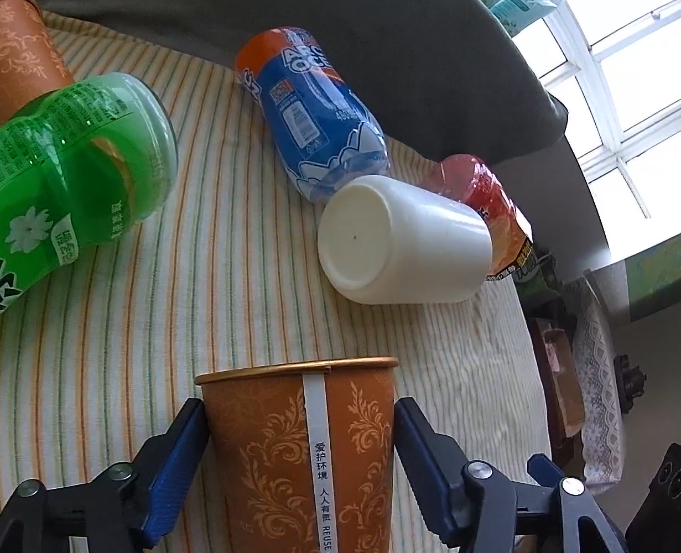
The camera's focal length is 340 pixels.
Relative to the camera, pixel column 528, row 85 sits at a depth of 13.3 inches.
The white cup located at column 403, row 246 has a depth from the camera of 6.3 inches.
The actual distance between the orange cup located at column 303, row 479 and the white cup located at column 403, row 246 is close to 4.4 inches.
